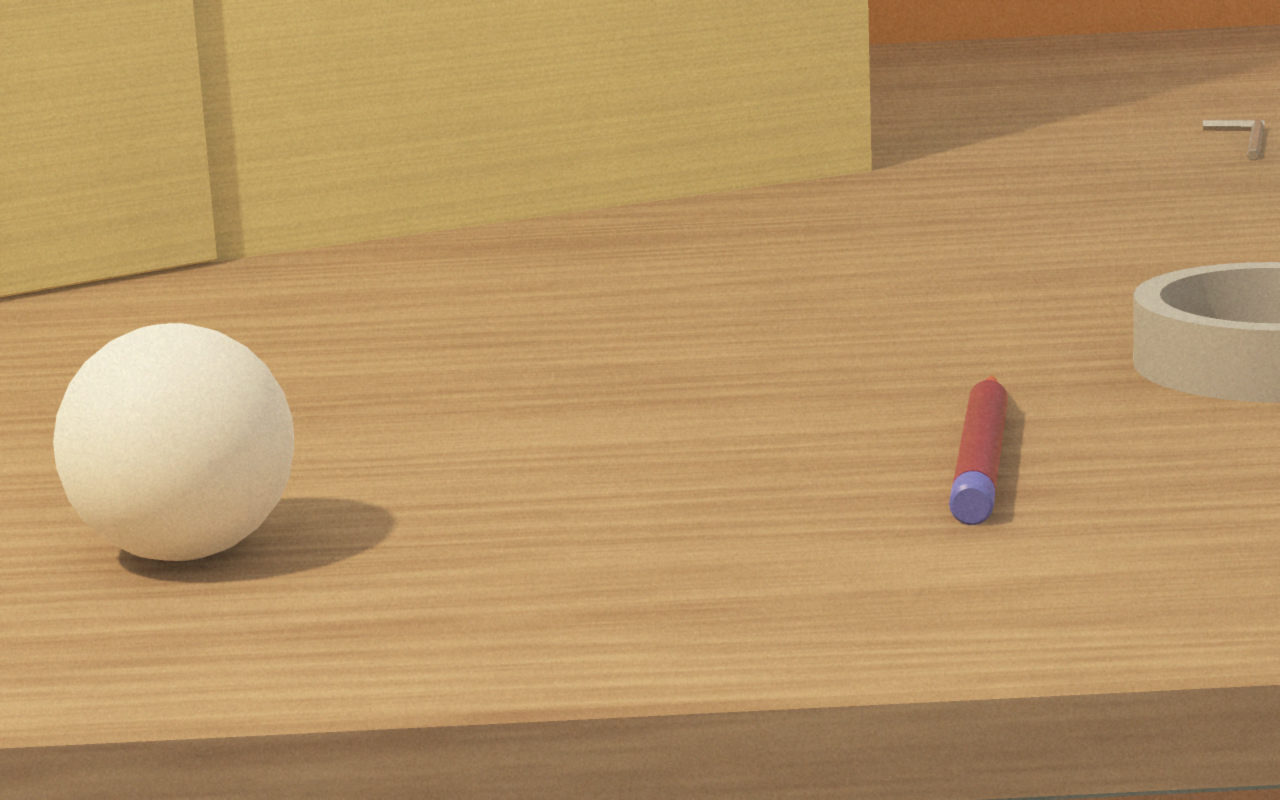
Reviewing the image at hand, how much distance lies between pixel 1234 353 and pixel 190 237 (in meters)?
0.457

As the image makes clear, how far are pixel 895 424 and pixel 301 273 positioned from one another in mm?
334

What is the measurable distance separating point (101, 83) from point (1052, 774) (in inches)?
22.56

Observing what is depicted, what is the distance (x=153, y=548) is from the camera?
2.346 feet

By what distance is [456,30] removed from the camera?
3.675 feet

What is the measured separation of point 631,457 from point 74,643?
7.93 inches

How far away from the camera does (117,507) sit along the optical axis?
0.705 m

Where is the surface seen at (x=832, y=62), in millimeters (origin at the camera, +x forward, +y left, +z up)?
(1199, -89, 156)

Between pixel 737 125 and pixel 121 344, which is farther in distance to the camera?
pixel 737 125

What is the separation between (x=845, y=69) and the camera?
120.3 centimetres

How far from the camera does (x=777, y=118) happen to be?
119.4 centimetres

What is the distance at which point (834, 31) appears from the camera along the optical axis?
119.6 centimetres

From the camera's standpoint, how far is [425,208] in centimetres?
113.4

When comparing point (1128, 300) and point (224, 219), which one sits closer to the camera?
point (1128, 300)

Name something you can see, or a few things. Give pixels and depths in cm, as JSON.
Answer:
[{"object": "ball", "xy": [174, 442], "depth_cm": 69.8}, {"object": "hex key", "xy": [1240, 126], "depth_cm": 127.3}]

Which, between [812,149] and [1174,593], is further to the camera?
[812,149]

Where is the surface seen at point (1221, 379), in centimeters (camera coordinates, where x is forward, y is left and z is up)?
(83.9, -18.8, 0.7)

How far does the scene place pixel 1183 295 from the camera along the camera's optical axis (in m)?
0.900
